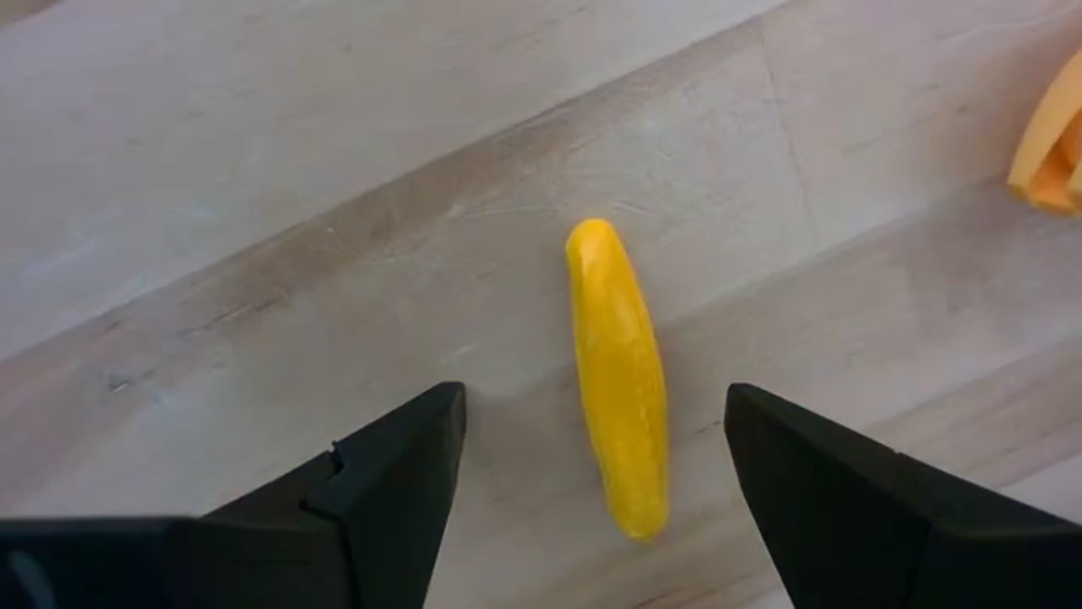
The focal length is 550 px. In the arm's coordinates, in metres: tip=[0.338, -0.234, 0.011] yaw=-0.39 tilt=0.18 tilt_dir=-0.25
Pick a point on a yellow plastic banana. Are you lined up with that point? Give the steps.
Yellow plastic banana: at (621, 379)
Where the gripper would land: (596, 405)
Gap right in the image ≈ 0.003 m
Gap up in the image ≈ 0.008 m
Image right, in the arm's axes = (cos(yaw), sin(yaw)) = (cos(-0.39), sin(-0.39)) = (0.925, -0.380)
Image up, in the arm's axes = (-sin(yaw), cos(yaw)) = (0.380, 0.925)
Move = gap right * image right + gap up * image up = 0.003 * (0.925, -0.380) + 0.008 * (0.380, 0.925) = (0.006, 0.006) m
Goal = tip + move = (0.338, -0.234) + (0.006, 0.006) = (0.344, -0.228) m
Distance to move = sqrt(0.006^2 + 0.006^2) = 0.008 m
Lined up (within 0.02 m)? 0.008 < 0.02, so yes
